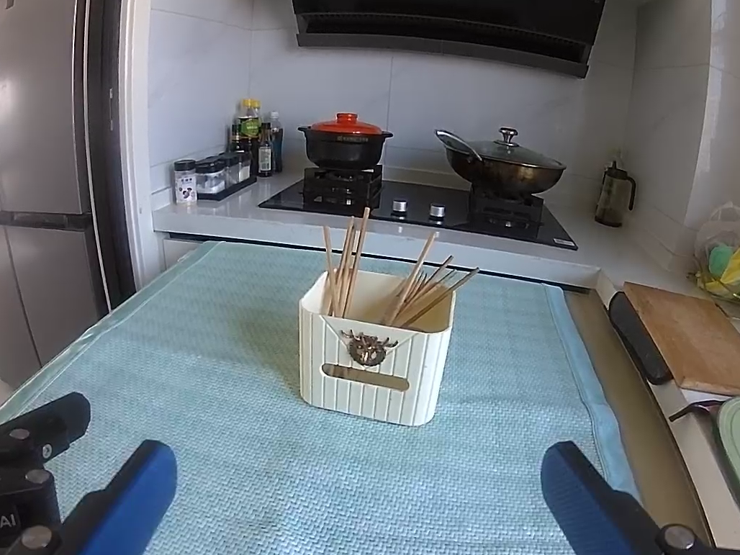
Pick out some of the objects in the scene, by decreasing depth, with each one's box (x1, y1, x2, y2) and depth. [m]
- black gas stove: [260, 166, 577, 250], 1.122 m
- black pot with red lid: [299, 112, 392, 171], 1.062 m
- white plastic basket: [299, 271, 455, 425], 0.469 m

